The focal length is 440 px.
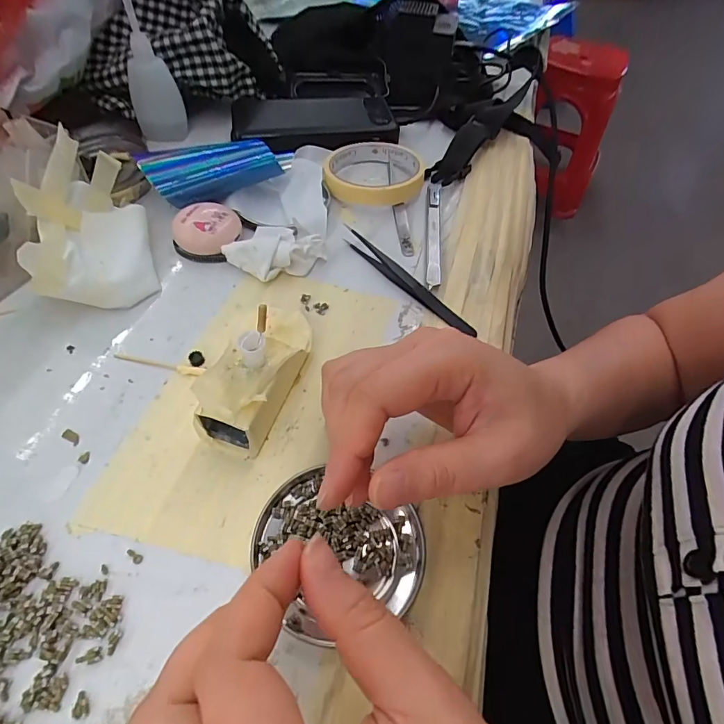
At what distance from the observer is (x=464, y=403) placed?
7.07 inches

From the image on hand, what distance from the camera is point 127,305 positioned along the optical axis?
0.291m

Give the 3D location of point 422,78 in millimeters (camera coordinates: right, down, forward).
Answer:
(73, -341, 526)

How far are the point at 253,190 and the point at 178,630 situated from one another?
0.320m

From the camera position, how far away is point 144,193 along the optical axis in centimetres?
36.5

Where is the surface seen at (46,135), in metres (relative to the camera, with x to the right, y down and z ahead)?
(-0.214, -0.153, 0.296)

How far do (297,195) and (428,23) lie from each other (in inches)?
11.49

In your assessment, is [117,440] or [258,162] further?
[258,162]

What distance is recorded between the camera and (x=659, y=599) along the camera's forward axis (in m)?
0.211

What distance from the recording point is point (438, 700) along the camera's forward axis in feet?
0.391

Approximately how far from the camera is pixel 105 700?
0.174 metres

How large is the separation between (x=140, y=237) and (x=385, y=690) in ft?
1.045

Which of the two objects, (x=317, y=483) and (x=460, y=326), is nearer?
(x=317, y=483)

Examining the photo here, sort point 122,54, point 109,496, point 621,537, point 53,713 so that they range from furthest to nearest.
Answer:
1. point 122,54
2. point 621,537
3. point 109,496
4. point 53,713

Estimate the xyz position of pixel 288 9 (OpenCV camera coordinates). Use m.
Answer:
(-0.113, -0.537, 0.665)

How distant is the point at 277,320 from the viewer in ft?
0.826

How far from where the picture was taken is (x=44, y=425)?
0.790 feet

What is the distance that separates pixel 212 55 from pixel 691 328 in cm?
45.4

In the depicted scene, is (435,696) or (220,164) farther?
(220,164)

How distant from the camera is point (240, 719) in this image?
3.94 inches

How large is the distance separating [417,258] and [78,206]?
243 millimetres

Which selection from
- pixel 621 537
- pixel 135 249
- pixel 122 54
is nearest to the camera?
pixel 621 537

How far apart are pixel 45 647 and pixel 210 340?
0.170 m
